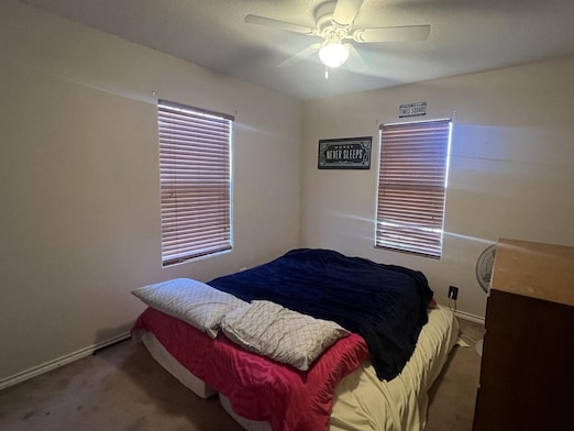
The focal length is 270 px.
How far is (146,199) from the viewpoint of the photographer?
246 centimetres

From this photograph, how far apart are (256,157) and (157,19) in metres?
1.60

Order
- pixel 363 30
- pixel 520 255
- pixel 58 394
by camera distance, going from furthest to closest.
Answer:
pixel 58 394, pixel 363 30, pixel 520 255

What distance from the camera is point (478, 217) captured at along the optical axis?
2518 mm

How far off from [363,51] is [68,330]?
123 inches

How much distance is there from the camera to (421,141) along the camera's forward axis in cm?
280

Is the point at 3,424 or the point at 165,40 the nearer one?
the point at 3,424

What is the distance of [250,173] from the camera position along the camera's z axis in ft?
10.6

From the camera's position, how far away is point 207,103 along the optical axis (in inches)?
108

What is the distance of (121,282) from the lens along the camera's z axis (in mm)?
2386

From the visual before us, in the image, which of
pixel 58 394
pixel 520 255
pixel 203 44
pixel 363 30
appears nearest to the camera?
pixel 520 255

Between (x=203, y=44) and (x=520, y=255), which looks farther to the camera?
(x=203, y=44)

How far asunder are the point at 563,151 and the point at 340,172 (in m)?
2.14

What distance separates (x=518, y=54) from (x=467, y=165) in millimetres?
967

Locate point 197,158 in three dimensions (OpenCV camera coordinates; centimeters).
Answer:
(-87, -57, 278)

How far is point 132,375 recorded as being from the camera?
2009 mm

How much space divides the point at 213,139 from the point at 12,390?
2352mm

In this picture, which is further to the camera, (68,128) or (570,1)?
(68,128)

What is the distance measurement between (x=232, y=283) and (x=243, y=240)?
0.98m

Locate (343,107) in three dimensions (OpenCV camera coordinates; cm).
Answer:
(74, -138, 336)

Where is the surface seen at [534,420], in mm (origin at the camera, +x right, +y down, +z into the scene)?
(781, 641, 808)

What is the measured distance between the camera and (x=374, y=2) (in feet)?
5.06

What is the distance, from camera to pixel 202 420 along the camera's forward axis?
1.63 m
